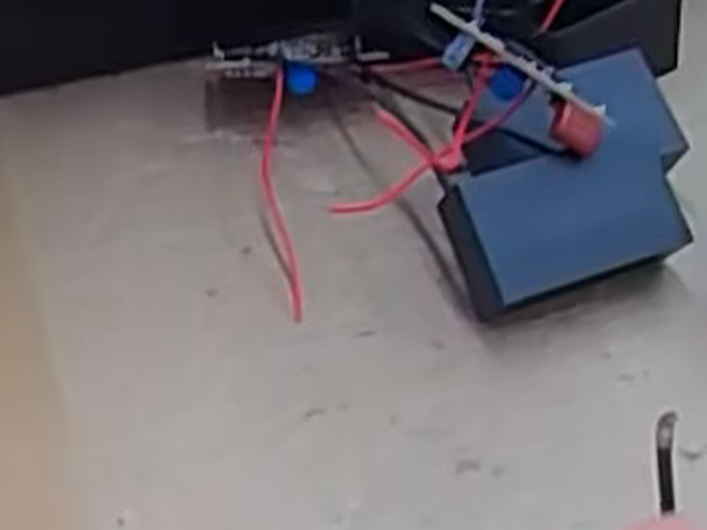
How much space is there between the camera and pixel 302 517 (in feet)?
0.893

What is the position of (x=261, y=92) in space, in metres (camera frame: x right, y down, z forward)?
(-0.025, -0.047, 0.388)

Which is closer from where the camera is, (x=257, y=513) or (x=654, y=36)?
(x=257, y=513)

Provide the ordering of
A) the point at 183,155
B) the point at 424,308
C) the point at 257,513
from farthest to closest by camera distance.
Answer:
1. the point at 183,155
2. the point at 424,308
3. the point at 257,513

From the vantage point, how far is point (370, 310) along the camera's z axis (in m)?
0.318

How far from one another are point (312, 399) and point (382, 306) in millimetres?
33

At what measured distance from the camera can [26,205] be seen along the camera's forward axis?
364mm

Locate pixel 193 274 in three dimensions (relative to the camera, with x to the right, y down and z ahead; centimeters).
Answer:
(-3.7, 0.2, 33.1)

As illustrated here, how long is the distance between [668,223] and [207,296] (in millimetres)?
105

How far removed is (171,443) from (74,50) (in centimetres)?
14.0

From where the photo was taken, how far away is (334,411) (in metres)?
0.293

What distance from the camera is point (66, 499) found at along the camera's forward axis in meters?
0.281

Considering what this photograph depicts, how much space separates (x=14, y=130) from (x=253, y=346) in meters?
0.120

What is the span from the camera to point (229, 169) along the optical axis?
36.3cm

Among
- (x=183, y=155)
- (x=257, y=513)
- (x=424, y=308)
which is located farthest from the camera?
(x=183, y=155)

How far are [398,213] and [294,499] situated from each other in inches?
3.58

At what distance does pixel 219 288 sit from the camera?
328 millimetres

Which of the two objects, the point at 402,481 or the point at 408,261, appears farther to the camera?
the point at 408,261

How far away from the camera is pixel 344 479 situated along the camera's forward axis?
0.919ft

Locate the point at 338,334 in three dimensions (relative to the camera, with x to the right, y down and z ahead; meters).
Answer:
(-0.003, 0.015, 0.312)

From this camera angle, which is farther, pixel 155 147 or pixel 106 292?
pixel 155 147

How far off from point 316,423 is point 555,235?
0.065 meters

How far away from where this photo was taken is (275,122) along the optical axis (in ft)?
1.225
